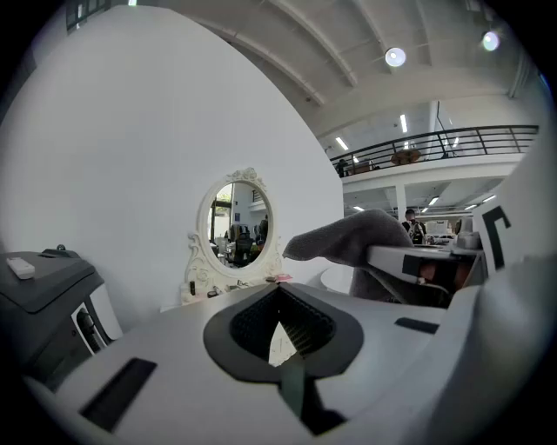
farther from lens, the spot at 369,227 or the spot at 318,284 = spot at 318,284
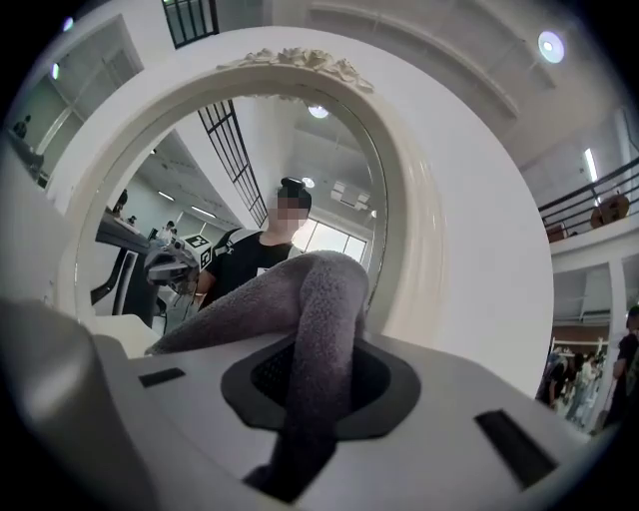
farther from lens, the spot at 258,270 or the spot at 348,295 = spot at 258,270
